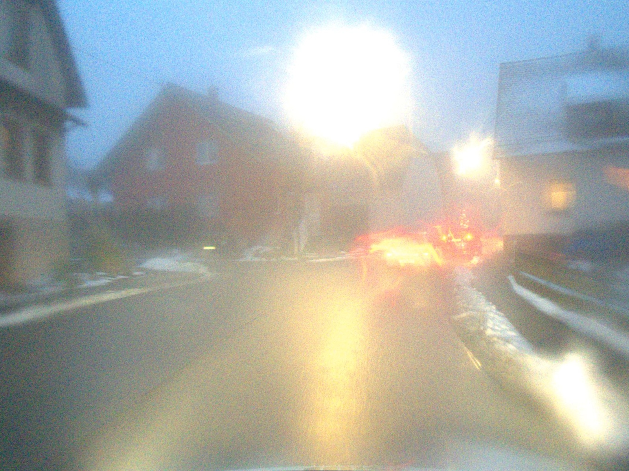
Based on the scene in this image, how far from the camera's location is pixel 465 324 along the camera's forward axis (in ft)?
34.3

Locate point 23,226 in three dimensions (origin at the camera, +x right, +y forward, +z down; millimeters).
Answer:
(-7243, 15870, -209)

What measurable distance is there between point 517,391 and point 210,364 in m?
3.33

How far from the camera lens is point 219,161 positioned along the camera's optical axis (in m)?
35.7

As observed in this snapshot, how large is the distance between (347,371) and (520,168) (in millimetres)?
22241

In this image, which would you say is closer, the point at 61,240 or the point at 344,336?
the point at 344,336

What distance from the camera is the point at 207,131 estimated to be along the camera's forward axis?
1421 inches

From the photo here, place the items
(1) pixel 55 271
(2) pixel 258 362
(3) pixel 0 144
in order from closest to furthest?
1. (2) pixel 258 362
2. (3) pixel 0 144
3. (1) pixel 55 271

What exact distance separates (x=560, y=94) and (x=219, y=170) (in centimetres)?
1815

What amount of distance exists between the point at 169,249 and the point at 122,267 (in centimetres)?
1100

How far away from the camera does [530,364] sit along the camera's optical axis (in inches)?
260

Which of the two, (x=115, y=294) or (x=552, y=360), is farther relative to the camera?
(x=115, y=294)

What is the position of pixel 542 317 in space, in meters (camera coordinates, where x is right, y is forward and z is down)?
(3.89, 10.80, 1.33)

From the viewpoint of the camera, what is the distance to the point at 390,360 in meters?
7.61

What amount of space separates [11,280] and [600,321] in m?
13.1

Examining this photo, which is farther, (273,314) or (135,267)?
(135,267)

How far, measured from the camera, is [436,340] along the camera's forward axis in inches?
361

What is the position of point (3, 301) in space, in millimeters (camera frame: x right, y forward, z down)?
(-6420, 13177, 1300)

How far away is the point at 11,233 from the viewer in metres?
15.4

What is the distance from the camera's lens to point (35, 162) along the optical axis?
16.7 meters

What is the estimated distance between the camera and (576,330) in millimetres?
9324

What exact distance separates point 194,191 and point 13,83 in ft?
68.1

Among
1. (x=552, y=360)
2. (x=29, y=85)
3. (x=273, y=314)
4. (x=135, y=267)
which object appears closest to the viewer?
(x=552, y=360)
